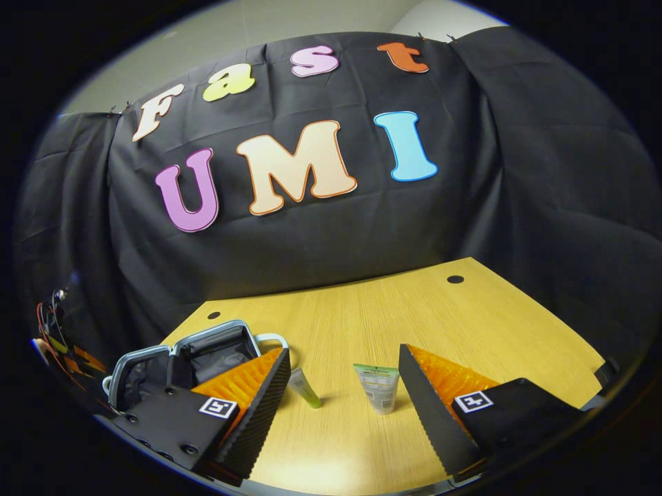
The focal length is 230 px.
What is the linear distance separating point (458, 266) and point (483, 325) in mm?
365

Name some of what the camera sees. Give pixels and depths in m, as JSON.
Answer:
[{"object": "suitcase", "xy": [183, 362], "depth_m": 0.385}]

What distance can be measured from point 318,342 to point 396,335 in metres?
0.192

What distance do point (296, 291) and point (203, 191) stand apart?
0.553 m

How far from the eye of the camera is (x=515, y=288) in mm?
458

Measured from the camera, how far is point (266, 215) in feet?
2.388

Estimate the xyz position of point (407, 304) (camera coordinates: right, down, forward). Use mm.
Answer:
(215, 180, 576)

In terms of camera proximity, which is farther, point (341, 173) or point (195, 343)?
point (341, 173)

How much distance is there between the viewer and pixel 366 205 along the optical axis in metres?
0.718

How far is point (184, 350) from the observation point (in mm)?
429

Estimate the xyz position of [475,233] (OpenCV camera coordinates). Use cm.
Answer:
(57.1, -7.2, 73.5)

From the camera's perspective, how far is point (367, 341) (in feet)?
1.530

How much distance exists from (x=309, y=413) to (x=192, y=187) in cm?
86.8

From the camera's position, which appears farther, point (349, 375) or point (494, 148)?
point (494, 148)

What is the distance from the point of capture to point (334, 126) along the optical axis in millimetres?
656

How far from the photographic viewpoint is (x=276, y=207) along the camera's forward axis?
2.366 feet

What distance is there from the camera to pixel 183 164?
662mm

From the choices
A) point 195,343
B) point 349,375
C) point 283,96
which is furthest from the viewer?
point 283,96
